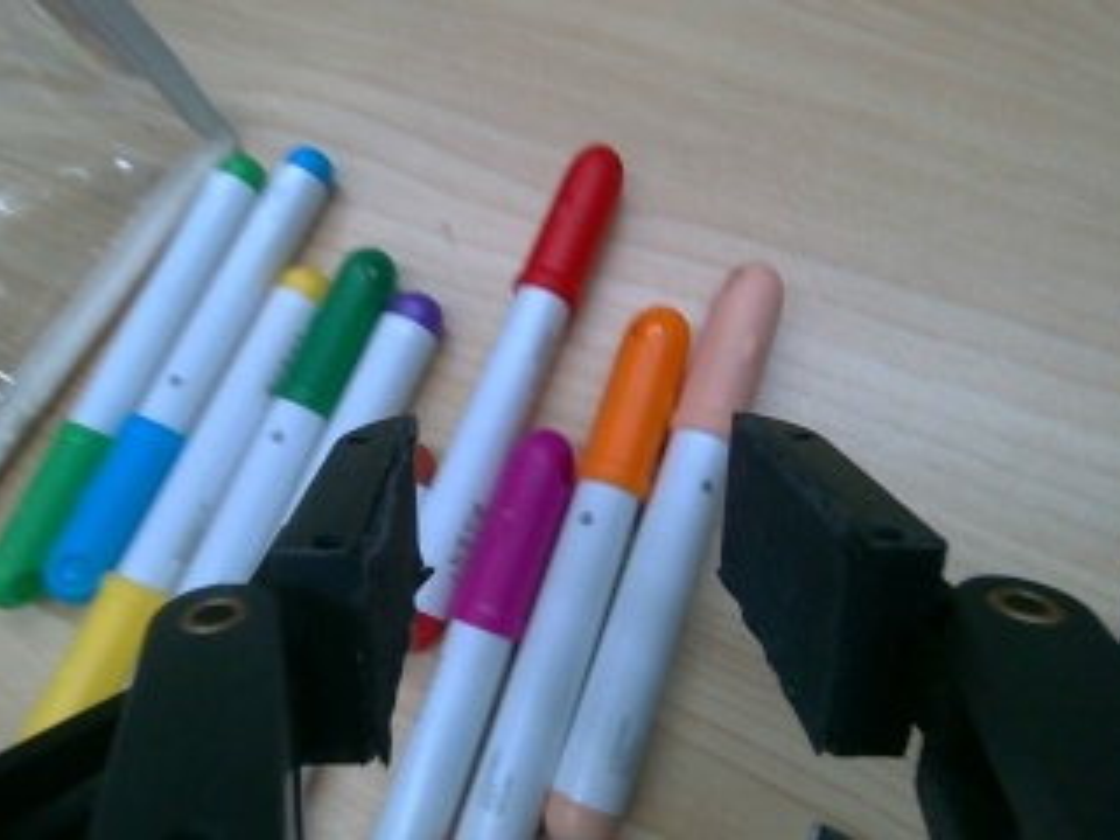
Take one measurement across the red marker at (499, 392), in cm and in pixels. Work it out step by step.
Actual span ≈ 1.4 cm
Edges: (476, 383), (531, 406)
Span in the image = √((531 − 476)² + (406 − 383)²) = 60 px
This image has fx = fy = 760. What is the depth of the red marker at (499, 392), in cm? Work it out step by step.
Distance = focal length × actual span ÷ span in the image = 760 × 1.4 ÷ 60 = 17.7 cm
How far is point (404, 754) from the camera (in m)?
0.160
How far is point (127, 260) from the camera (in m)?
0.221
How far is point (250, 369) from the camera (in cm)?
19.5
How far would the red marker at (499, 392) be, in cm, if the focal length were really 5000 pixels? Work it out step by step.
Distance = focal length × actual span ÷ span in the image = 5000 × 1.4 ÷ 60 = 116.7 cm
